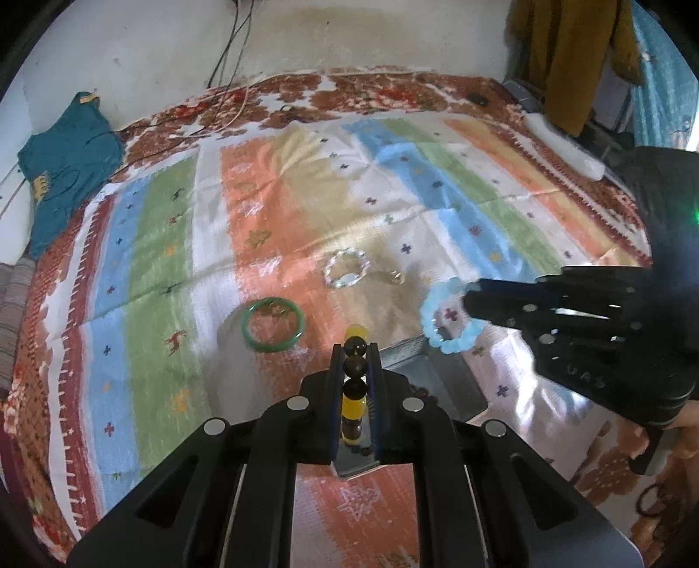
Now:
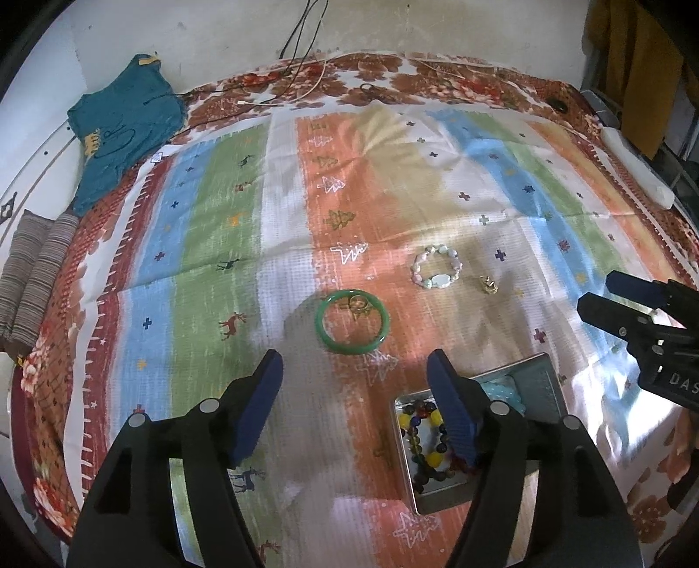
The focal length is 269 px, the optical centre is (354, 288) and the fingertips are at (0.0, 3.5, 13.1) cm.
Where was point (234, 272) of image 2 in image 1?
[173, 296]
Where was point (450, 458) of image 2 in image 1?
[369, 439]
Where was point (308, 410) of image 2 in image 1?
[242, 405]
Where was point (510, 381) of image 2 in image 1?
[423, 358]
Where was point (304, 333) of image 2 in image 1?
[234, 339]
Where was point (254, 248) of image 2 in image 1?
[187, 272]
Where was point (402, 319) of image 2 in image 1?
[315, 317]
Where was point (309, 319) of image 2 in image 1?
[237, 327]
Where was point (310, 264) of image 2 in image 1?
[234, 280]
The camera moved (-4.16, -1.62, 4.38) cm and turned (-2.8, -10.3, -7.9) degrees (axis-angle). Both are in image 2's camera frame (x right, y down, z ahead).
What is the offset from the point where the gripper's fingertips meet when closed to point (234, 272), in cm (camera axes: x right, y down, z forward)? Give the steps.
Same point in image 1: (173, 296)
Lens distortion: too large to triangulate
Depth ~ 29.1 cm
Right of the camera ~ -13.9 cm
Down from the camera ~ -1.8 cm
From the fingertips = (right, down, depth) - fingertips = (-13.9, -1.8, 29.1) - (0.0, 3.5, 13.1) = (-13.9, -5.3, 16.0) cm
Between the fingers? no
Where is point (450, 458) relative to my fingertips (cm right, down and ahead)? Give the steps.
Same point in image 1: (369, 439)
Lens distortion: too large to triangulate
Depth ~ 19.3 cm
Right of the camera ~ 8.6 cm
Down from the camera ~ 15.2 cm
From the fingertips = (right, down, depth) - fingertips = (8.6, 15.2, 19.3) - (0.0, 3.5, 13.1) = (8.6, 11.7, 6.2) cm
Between the fingers? no
